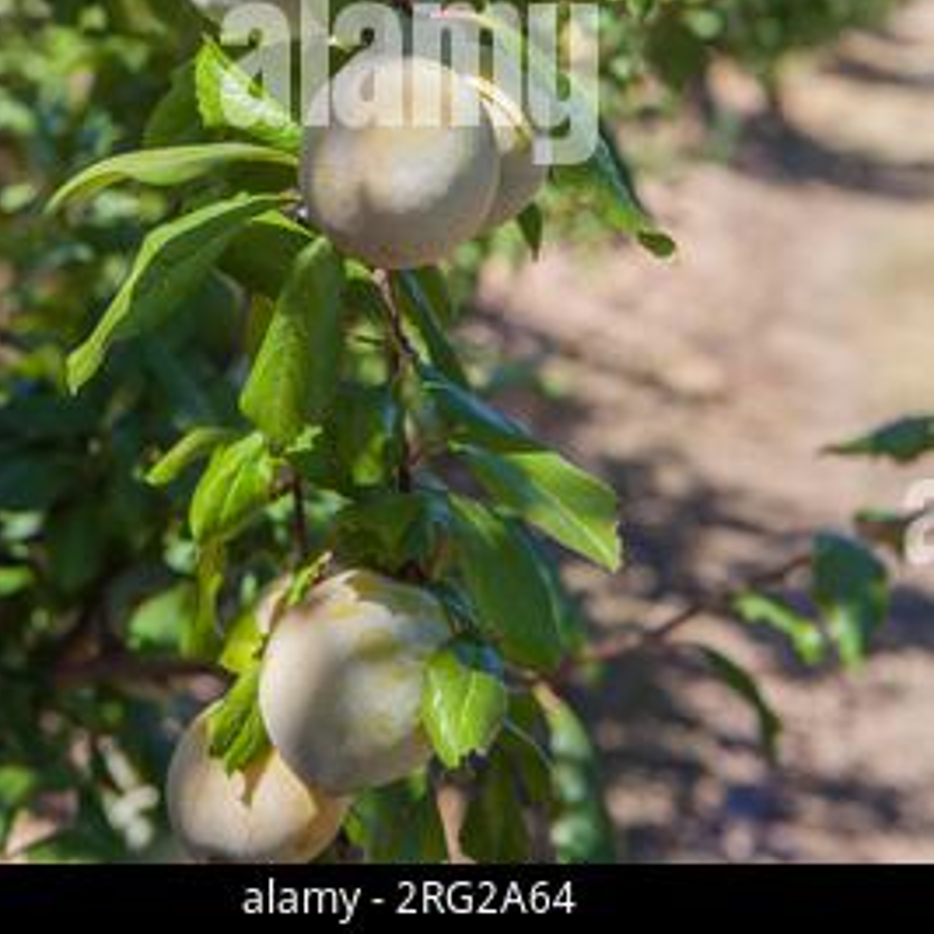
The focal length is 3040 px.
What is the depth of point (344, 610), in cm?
72.5
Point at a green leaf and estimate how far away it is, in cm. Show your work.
Position in the image: (169, 169)
Endpoints: (61, 187), (292, 155)
Size in pixels = √((292 − 61)² + (187 − 155)²) = 233 px
Physical size ≈ 5.3 cm
Distance from the camera = focal length × physical size / size in pixels = 3040 × 5.3 / 233 = 69.2 cm
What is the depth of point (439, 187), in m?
0.653
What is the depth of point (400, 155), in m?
0.649
